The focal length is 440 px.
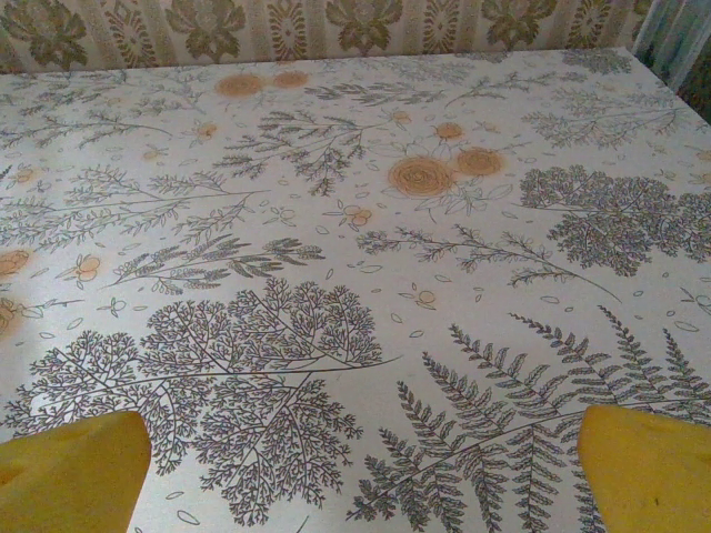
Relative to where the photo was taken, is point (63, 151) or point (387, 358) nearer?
point (387, 358)

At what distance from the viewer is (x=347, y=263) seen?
0.735ft

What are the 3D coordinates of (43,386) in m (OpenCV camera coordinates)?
(-0.133, 0.051, 0.181)

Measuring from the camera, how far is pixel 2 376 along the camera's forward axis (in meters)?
0.185

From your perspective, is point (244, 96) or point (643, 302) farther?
point (244, 96)

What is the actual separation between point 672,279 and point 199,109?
0.325 metres

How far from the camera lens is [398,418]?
0.171 meters

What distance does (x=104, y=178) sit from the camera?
274mm

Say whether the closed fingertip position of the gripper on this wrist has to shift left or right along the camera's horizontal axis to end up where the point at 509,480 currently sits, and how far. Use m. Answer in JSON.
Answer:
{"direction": "right", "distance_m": 0.053}

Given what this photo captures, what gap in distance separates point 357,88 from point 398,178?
0.118m

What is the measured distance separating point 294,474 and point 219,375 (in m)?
0.053

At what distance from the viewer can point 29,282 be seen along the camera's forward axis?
0.718ft

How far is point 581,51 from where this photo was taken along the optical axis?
0.384 meters

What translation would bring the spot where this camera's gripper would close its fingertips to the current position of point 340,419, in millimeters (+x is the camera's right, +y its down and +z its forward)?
(-8, 25, 78)

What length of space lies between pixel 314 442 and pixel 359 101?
0.255 meters

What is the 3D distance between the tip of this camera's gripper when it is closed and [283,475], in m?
0.082

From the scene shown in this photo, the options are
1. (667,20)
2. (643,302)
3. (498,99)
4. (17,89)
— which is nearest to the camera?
(643,302)

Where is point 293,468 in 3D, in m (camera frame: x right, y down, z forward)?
(-0.024, 0.075, 0.159)

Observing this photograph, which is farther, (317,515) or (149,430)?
(149,430)

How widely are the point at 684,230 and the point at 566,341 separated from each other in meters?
0.111

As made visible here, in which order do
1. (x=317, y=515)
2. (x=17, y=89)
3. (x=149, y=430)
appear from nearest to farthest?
(x=317, y=515) < (x=149, y=430) < (x=17, y=89)

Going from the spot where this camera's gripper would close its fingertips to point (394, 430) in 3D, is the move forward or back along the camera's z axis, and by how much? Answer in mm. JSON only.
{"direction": "forward", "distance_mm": 75}

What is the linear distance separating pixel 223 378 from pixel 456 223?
0.475ft

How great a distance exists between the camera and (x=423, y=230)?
9.42 inches

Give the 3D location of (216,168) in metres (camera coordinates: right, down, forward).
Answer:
(-0.092, -0.063, 0.278)

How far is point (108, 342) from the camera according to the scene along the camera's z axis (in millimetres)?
195

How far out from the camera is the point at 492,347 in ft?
0.627
